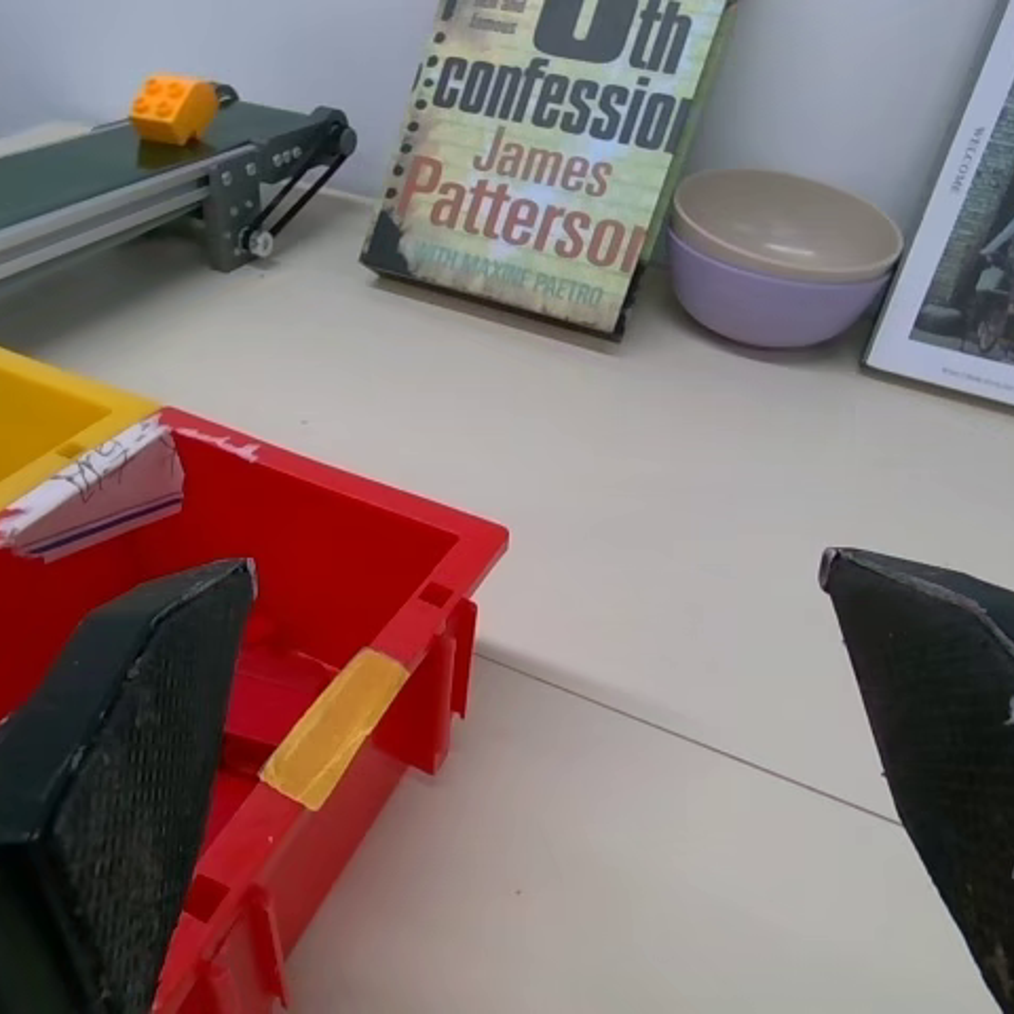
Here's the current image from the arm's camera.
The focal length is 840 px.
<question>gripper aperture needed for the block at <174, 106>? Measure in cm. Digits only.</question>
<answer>4.8</answer>
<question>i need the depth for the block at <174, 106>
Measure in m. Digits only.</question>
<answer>0.505</answer>
